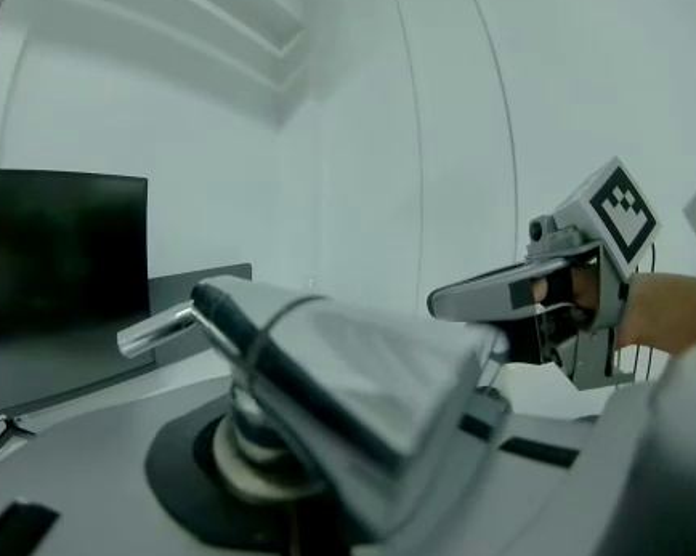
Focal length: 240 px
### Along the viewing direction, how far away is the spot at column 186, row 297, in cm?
52.4

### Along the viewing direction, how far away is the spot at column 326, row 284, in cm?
98.0

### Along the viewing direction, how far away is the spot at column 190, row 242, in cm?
56.1

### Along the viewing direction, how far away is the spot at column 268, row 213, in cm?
85.3

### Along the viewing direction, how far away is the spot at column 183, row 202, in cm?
52.3

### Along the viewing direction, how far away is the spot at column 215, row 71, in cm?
51.8

